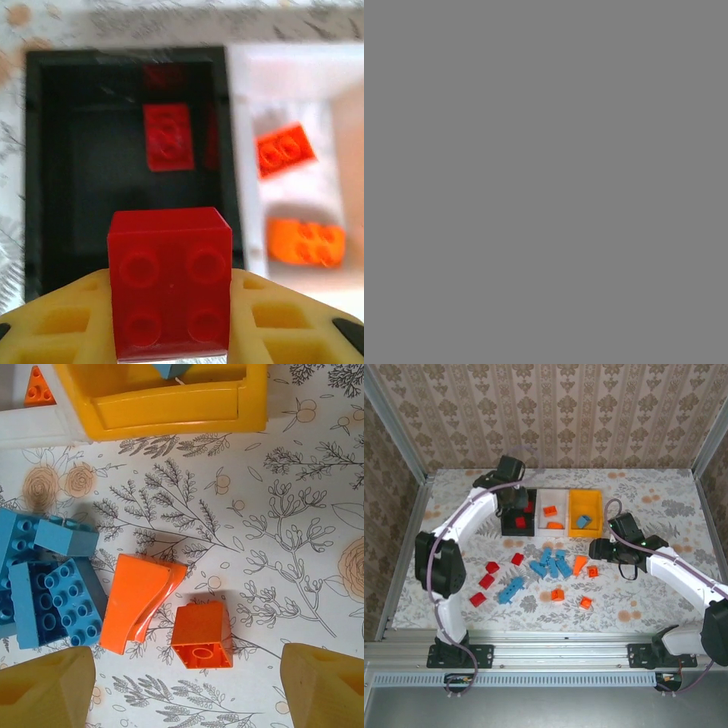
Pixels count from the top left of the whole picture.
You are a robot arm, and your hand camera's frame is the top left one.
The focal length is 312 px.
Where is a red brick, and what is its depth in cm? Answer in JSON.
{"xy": [171, 276], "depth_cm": 8.2}
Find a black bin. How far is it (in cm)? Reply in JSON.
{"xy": [90, 172], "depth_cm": 24.6}
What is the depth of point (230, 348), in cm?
6.5
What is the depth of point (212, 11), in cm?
27.4
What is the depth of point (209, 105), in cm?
19.4
